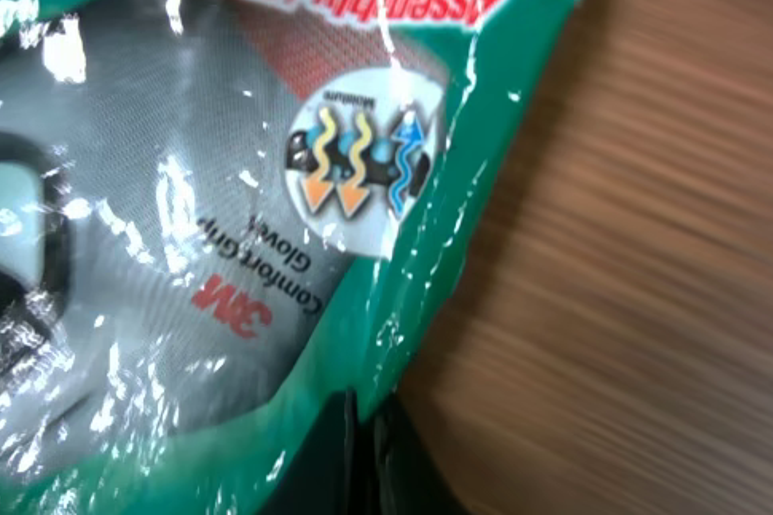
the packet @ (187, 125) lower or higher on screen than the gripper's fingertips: higher
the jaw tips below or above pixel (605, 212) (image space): below
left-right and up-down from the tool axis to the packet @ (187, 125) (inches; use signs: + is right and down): (-1.3, -1.9)
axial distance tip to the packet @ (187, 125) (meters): 0.026
